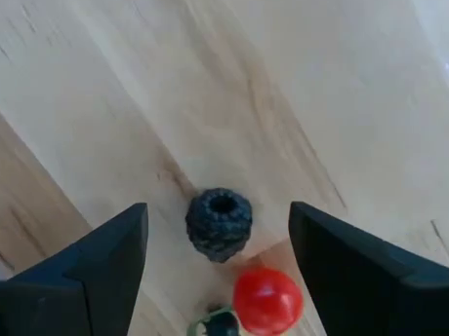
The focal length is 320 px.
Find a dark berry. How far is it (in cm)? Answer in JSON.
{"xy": [218, 224], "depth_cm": 10.8}
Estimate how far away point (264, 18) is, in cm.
10.0
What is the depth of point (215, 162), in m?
0.114
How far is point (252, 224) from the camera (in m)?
0.120
